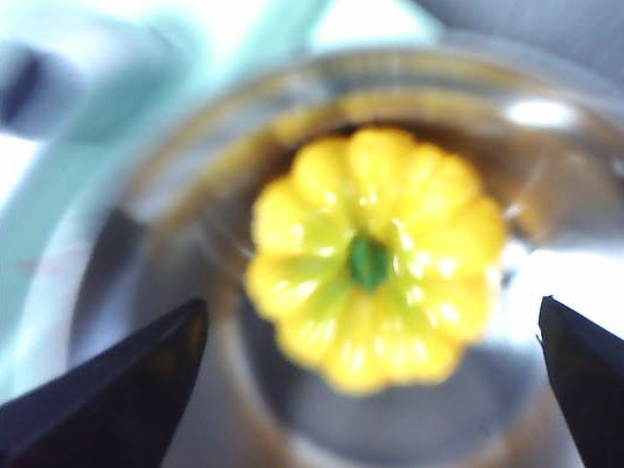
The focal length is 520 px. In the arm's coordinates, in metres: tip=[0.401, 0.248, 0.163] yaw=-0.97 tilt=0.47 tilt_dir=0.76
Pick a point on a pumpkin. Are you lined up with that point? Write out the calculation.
Pumpkin: at (374, 254)
Where the gripper would land: (380, 304)
Gap right in the picture ≈ -0.002 m
Gap up in the picture ≈ 0.013 m
Picture right, in the arm's axes = (cos(yaw), sin(yaw)) = (cos(-0.97), sin(-0.97)) = (0.565, -0.825)
Picture up, in the arm's axes = (-sin(yaw), cos(yaw)) = (0.825, 0.565)
Move = gap right × picture right + gap up × picture up = -0.002 × (0.565, -0.825) + 0.013 × (0.825, 0.565) = (0.010, 0.009) m
Target = tip + move = (0.401, 0.248) + (0.010, 0.009) = (0.411, 0.257) m
Distance to move = √(0.010² + 0.009²) = 0.013 m
Lined up (within 0.02 m)? 0.013 < 0.02, so yes
